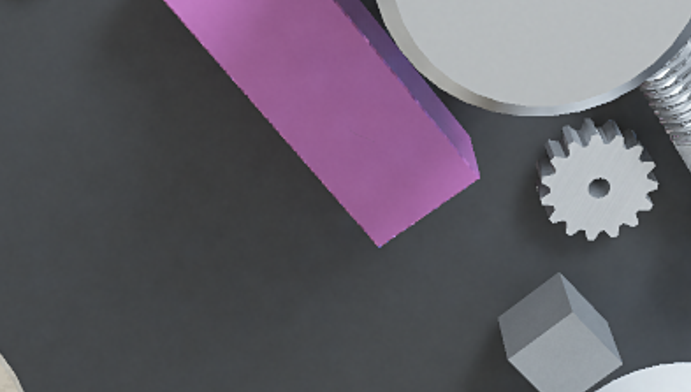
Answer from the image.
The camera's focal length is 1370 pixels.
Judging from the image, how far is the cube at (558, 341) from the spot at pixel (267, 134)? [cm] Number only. 10.9
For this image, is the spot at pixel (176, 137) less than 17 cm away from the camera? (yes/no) No.
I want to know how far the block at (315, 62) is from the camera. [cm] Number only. 37.4
